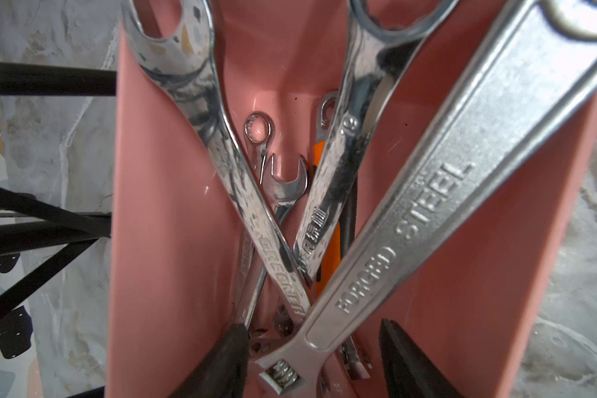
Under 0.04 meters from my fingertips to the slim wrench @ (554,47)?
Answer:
no
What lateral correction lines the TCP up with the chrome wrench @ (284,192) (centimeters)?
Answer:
Probably 2.2 centimeters left.
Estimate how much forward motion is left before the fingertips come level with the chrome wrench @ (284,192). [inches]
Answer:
Estimated 3.1 inches.
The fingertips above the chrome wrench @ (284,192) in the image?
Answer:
No.
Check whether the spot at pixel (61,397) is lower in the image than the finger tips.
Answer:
Yes.
